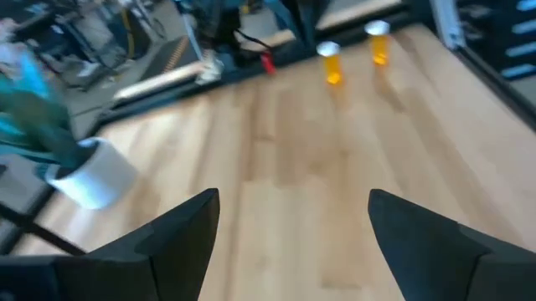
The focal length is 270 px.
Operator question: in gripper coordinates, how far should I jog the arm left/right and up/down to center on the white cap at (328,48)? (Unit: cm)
7.5 to the right, then 6.4 up

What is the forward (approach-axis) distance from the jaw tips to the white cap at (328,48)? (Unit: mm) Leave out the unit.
335

